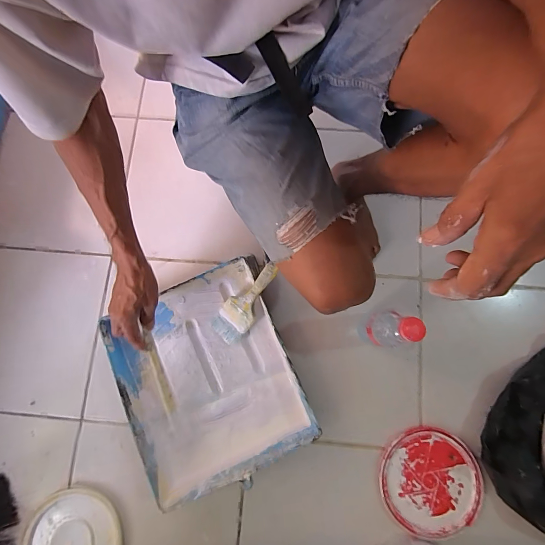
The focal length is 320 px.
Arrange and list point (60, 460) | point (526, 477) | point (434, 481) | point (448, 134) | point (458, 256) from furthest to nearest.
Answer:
1. point (60, 460)
2. point (434, 481)
3. point (526, 477)
4. point (448, 134)
5. point (458, 256)

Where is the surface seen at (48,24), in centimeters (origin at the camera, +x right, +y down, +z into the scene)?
(-17.9, -20.0, 25.6)

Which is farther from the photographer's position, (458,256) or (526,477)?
(526,477)

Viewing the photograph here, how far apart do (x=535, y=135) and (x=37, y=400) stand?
0.833 m

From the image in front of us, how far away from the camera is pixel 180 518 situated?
603 mm

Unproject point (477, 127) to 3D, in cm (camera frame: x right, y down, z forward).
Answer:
(16.0, -11.4, 23.4)

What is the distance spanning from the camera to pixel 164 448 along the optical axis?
58.1 centimetres

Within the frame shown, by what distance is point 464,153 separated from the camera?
269mm

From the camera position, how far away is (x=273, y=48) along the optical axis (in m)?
0.363

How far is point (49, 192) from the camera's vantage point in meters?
0.718

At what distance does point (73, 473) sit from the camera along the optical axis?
625 millimetres

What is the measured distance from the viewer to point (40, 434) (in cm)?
65.0

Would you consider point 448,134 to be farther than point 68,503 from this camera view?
No

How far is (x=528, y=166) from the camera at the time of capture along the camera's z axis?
0.517 ft

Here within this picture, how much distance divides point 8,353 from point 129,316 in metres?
0.365

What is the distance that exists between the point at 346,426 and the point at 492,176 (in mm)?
537

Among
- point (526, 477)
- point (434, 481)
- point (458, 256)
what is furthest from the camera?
point (434, 481)

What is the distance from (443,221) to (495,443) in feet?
1.746

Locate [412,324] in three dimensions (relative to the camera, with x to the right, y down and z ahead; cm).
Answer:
(18.3, 6.6, 40.7)

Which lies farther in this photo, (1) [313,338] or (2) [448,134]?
(1) [313,338]

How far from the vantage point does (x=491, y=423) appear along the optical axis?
55.0cm

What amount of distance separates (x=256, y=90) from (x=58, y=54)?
0.204 m

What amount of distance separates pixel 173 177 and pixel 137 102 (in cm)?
19.5
